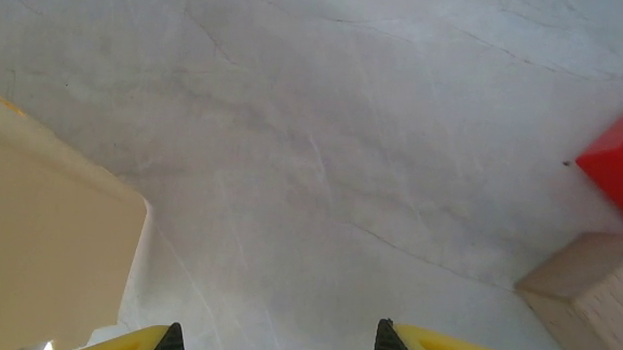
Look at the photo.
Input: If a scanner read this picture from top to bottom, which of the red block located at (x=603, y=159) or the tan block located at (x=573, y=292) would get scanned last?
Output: the tan block
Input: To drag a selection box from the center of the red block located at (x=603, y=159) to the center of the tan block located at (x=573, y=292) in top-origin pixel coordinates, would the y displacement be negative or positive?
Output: positive
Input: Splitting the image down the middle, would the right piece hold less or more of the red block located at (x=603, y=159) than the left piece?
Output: more
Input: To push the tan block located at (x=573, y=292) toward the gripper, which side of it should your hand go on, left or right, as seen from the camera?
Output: right
